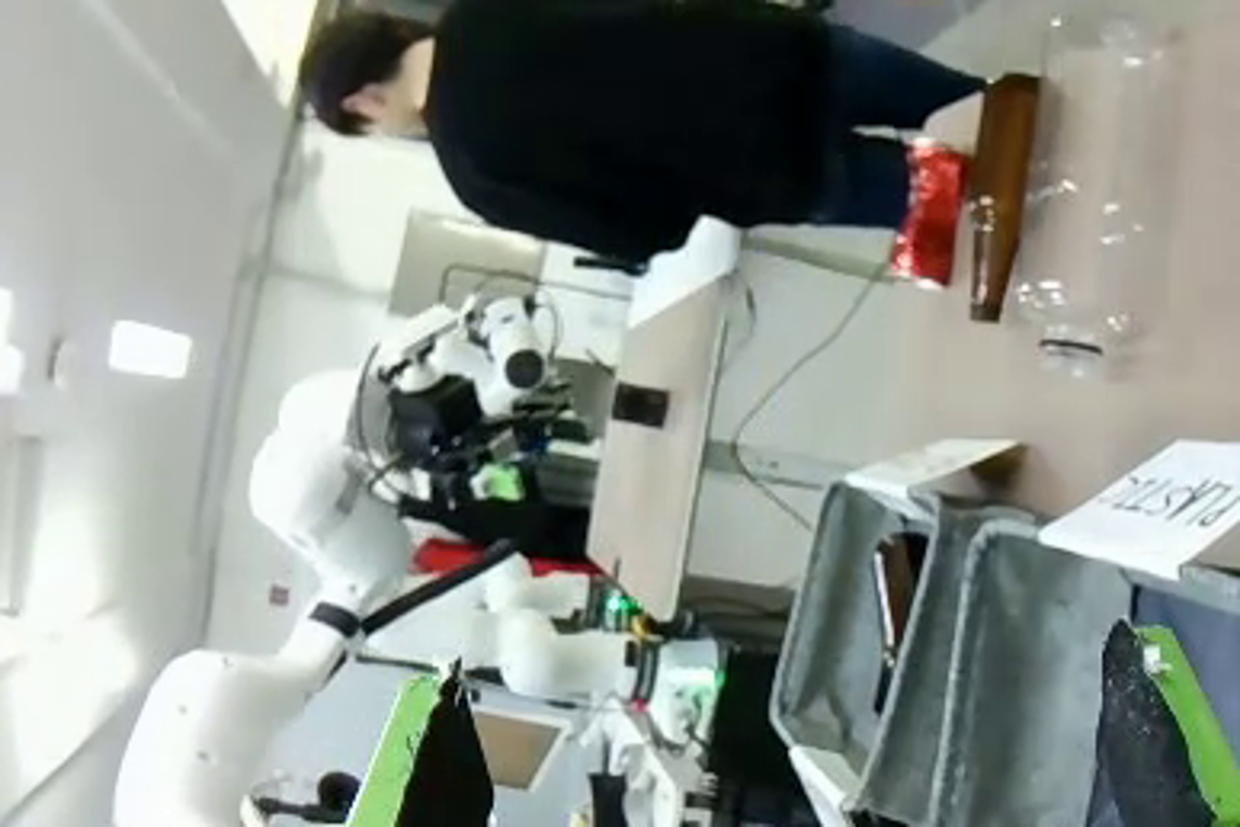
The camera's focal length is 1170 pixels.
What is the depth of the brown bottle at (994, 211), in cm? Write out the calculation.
Real size ≈ 19.7 cm
Opposite edges: (978, 322), (1014, 74)
Size in the image = √((1014 − 978)² + (322 − 74)²) = 251 px
Depth = focal length × real size ÷ size in the image = 1170 × 19.7 ÷ 251 = 91.8 cm
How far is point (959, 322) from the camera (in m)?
0.989
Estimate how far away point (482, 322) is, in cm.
99.4
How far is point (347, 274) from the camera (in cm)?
537.9
